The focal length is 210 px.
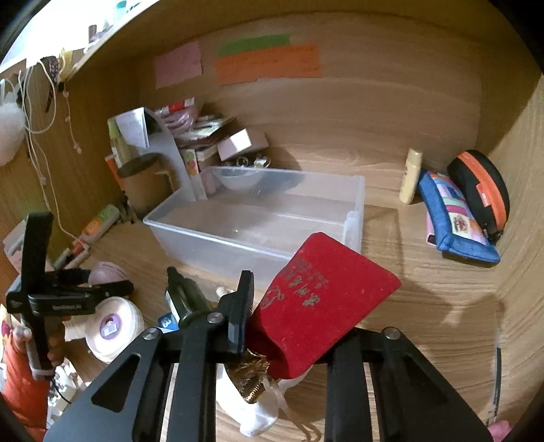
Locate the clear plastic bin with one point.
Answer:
(258, 217)

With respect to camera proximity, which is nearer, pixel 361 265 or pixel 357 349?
pixel 357 349

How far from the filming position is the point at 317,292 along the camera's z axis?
0.084 m

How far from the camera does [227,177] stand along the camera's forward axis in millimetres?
356

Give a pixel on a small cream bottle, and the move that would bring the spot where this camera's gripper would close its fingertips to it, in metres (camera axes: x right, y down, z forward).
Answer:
[411,176], offset (0.243, -0.121, 0.164)

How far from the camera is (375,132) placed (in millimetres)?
318

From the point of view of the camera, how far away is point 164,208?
0.273m

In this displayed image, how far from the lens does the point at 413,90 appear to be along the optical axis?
0.781 ft

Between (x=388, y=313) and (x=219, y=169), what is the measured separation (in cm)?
32.8

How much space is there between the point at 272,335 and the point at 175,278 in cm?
17.3

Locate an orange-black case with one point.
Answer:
(482, 190)

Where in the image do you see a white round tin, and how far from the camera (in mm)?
(116,326), 137 mm

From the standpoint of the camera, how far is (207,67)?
13.08 inches

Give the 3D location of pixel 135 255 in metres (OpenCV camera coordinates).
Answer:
(-0.224, 0.050, 0.302)

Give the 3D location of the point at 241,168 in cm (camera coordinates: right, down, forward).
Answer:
(-4.3, -9.3, 32.7)

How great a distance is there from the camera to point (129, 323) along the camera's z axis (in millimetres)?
141

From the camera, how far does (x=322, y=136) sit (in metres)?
0.362

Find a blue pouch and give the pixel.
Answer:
(455, 217)

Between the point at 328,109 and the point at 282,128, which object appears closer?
the point at 328,109

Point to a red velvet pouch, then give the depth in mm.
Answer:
(322, 299), 80 mm

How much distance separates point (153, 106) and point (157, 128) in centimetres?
20.7

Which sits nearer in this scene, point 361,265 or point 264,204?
point 361,265

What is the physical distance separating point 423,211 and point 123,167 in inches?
22.66
